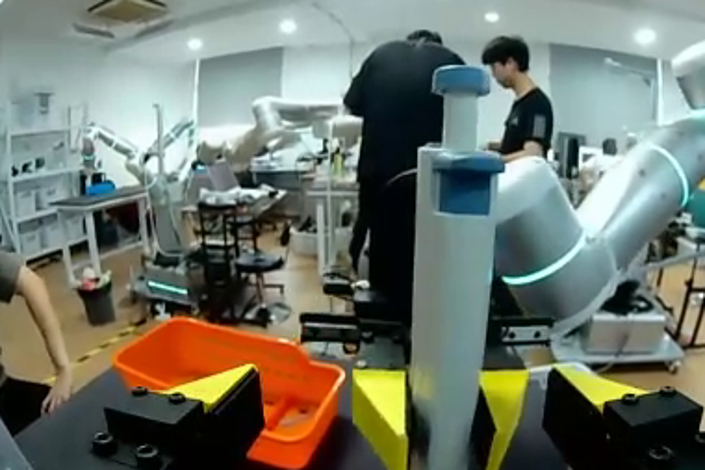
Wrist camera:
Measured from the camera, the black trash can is 195.7 centimetres away.
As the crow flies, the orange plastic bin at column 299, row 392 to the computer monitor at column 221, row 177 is 217.6 centimetres.
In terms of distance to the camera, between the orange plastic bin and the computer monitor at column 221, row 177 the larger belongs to the computer monitor.
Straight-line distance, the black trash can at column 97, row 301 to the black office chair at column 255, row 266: 114.5 centimetres.
